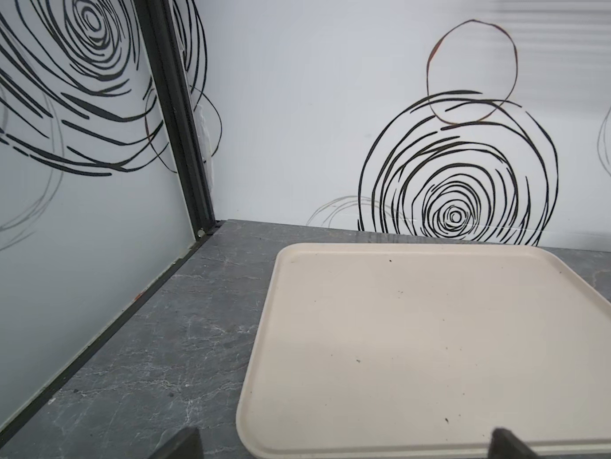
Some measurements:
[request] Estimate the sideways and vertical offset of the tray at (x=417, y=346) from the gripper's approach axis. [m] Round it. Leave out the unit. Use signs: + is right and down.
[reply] 0.07, 0.10
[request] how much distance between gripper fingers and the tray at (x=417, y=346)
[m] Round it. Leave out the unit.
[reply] 0.20
